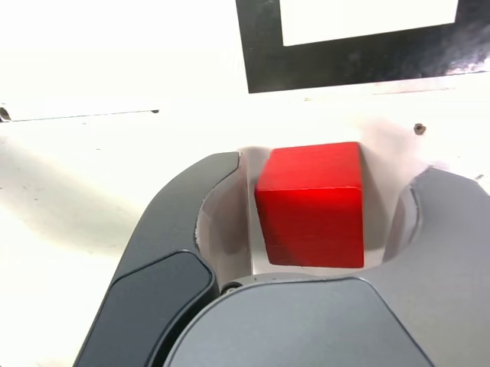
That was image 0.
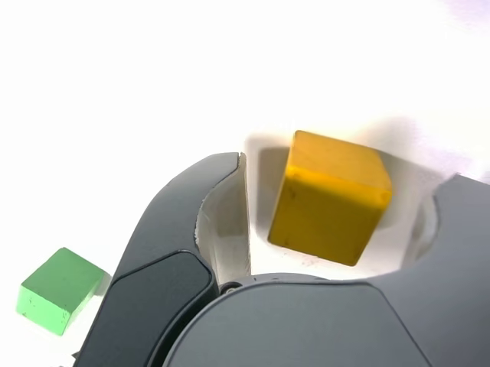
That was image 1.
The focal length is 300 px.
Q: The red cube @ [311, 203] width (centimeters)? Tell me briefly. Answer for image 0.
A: Approximately 3.9 cm.
